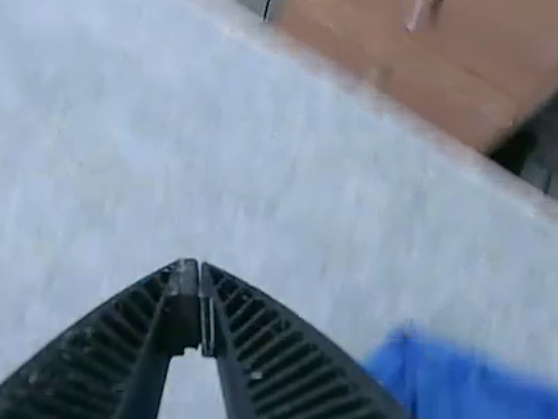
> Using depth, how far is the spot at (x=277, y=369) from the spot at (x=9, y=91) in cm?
27.8 cm
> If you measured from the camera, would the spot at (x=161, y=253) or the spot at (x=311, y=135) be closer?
the spot at (x=161, y=253)
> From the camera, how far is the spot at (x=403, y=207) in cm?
35.2 cm
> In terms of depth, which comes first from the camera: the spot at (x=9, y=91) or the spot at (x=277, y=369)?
the spot at (x=277, y=369)
